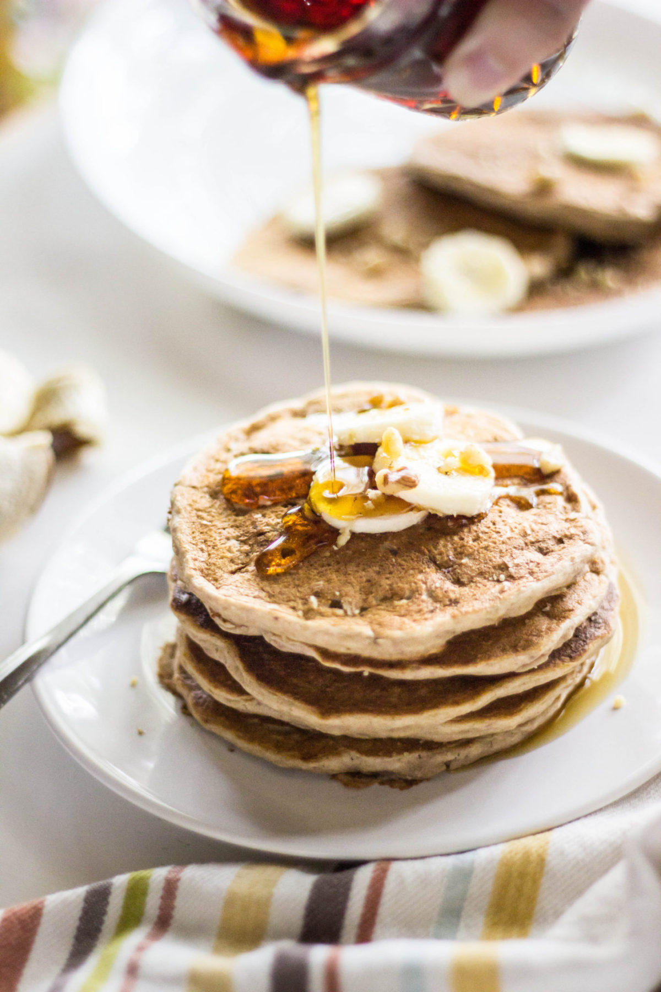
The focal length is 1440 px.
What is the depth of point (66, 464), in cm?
48.6
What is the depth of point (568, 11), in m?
0.324
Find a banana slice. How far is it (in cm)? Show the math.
Pixel: (389, 418)
Opposite edges: (320, 421), (442, 419)
Size in the image = √((442 - 320)² + (421 - 419)²) = 122 px
Physical size ≈ 3.2 cm
Distance = focal length · physical size / size in the image = 1440 · 3.2 / 122 = 37.8 cm
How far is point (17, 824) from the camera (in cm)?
36.2
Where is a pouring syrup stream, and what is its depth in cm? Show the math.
Pixel: (320, 251)
Opposite edges: (311, 84), (332, 483)
Size in the image = √((332 - 311)² + (483 - 84)²) = 400 px
Physical size ≈ 9.3 cm
Distance = focal length · physical size / size in the image = 1440 · 9.3 / 400 = 33.5 cm
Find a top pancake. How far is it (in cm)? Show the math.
Pixel: (373, 567)
Opposite edges: (173, 538), (590, 561)
Size in the image = √((590 - 173)² + (561 - 538)²) = 418 px
Physical size ≈ 10.3 cm
Distance = focal length · physical size / size in the image = 1440 · 10.3 / 418 = 35.5 cm
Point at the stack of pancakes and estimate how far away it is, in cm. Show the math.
Pixel: (383, 617)
Opposite edges: (172, 609), (616, 613)
Size in the image = √((616 - 172)² + (613 - 609)²) = 444 px
Physical size ≈ 10.9 cm
Distance = focal length · physical size / size in the image = 1440 · 10.9 / 444 = 35.4 cm
